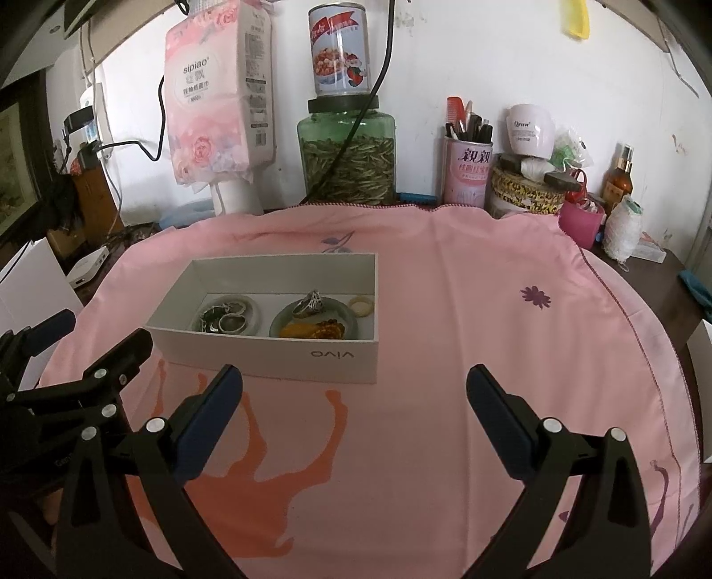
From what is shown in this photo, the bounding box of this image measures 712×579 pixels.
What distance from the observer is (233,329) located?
211mm

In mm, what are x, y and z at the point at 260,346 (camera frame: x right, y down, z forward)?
(-59, 35, 164)

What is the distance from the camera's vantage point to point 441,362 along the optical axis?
19.0 centimetres

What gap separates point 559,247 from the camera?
0.26m

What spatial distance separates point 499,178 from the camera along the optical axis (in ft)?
0.93

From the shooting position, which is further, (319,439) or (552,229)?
(552,229)

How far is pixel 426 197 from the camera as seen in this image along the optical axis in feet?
1.25

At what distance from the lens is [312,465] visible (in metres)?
0.14

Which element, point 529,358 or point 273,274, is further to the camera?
point 273,274

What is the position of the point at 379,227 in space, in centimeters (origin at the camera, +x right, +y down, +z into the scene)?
(3.0, -7.5, 31.2)

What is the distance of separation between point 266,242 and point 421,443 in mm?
259

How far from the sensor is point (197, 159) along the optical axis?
276mm

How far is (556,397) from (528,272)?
0.15 metres

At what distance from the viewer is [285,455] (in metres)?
0.14

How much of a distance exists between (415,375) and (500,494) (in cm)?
10.5

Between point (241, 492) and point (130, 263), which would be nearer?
point (241, 492)

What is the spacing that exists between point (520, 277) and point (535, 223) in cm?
8.1

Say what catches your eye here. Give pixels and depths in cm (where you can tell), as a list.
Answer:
- white box [267,352]: 16.8 cm
- pink cloth [445,312]: 22.7 cm
- pale ring [361,305]
- tin can [340,49]
